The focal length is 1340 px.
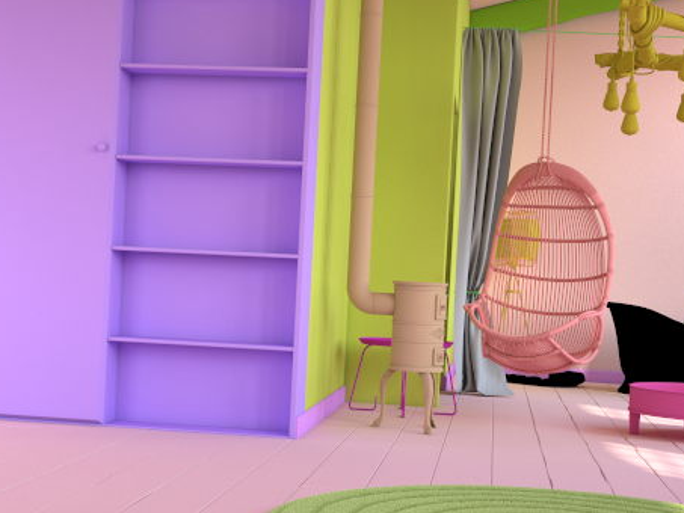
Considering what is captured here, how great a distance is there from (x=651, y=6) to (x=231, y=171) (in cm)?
234

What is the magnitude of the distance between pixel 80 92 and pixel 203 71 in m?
0.64

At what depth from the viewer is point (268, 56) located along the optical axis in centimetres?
704

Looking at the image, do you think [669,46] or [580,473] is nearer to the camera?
[580,473]

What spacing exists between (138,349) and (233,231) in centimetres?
81

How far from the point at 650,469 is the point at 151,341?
8.35 ft

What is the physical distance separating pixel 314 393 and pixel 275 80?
174 cm

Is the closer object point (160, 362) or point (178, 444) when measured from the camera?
point (178, 444)

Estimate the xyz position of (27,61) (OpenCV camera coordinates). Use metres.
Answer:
(-1.63, -1.01, 6.92)

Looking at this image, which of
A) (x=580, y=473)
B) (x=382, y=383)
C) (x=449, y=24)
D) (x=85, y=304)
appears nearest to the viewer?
(x=580, y=473)

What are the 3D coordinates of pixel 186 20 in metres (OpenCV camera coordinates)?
(-0.82, -1.25, 7.09)

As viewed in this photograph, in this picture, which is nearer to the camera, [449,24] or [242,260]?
[242,260]

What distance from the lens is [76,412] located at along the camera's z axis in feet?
22.5

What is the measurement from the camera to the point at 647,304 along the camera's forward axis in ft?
39.1

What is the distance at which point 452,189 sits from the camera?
10.2m

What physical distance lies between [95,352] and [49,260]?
1.76 feet

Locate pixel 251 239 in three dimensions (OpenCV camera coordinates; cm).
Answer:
(-48, -9, 703)

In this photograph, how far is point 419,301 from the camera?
735cm

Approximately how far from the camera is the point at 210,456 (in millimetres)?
5990

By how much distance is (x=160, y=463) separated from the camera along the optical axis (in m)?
5.66

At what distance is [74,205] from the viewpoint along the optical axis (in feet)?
22.6

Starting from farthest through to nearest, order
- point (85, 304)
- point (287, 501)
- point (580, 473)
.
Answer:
1. point (85, 304)
2. point (580, 473)
3. point (287, 501)

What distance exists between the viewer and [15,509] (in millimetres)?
4460
